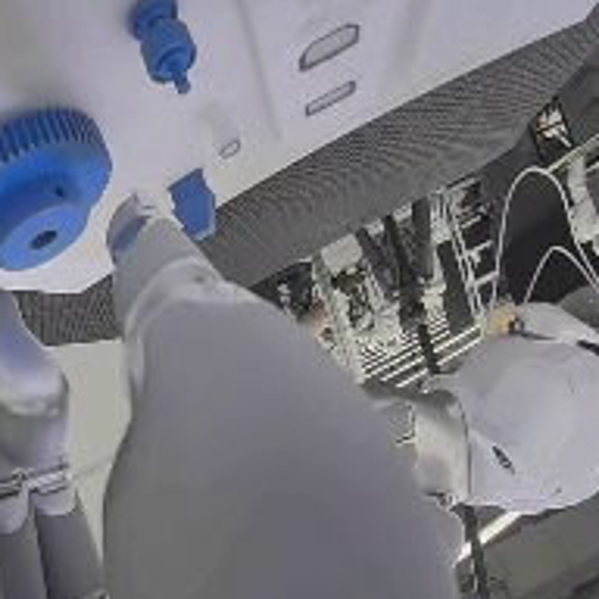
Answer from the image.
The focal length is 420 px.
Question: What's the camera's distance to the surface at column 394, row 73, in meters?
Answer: 0.208 meters

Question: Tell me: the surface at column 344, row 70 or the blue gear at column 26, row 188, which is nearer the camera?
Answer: the blue gear at column 26, row 188

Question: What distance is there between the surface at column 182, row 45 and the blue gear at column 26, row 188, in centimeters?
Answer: 5.9 centimeters

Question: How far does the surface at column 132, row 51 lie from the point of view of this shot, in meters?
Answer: 0.111 meters

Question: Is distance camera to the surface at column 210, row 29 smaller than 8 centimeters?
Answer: no

